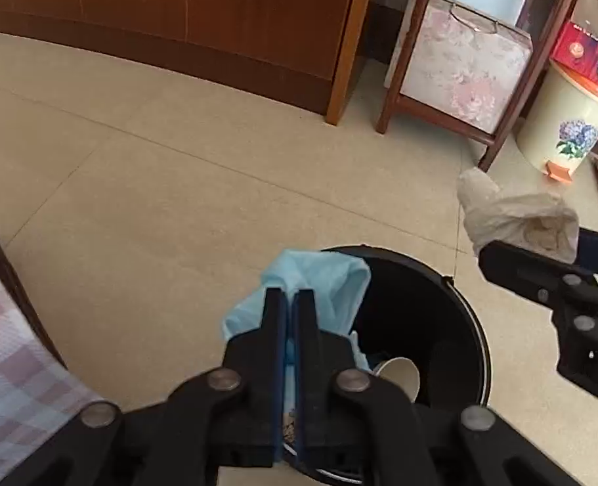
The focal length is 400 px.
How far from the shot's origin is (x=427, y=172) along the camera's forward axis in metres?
0.887

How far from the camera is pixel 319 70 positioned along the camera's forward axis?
2.777ft

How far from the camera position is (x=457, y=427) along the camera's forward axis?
69 millimetres

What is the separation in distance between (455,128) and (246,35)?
53.4 centimetres

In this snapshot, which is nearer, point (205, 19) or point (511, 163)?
point (205, 19)

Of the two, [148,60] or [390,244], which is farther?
[148,60]

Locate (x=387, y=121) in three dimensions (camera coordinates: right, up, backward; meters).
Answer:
(0.213, 0.286, -0.908)

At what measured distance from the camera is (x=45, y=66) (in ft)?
3.073

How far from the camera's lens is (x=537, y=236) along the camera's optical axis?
0.499ft

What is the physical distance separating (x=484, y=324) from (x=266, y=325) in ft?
2.207

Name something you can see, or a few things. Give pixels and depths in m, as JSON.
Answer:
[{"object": "crumpled white plastic bag", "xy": [516, 215], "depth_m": 0.146}, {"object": "black bin", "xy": [461, 316], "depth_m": 0.388}, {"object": "light blue face mask", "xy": [333, 277], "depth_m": 0.133}]

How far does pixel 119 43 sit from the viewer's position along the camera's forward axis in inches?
37.32

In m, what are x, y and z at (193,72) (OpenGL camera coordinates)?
(-0.278, 0.443, -0.959)

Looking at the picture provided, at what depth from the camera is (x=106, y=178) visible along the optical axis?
2.391 feet

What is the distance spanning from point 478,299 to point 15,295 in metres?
0.767

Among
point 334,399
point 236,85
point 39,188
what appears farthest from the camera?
point 236,85

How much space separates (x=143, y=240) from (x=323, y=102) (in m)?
0.532

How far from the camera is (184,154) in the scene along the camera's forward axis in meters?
0.799
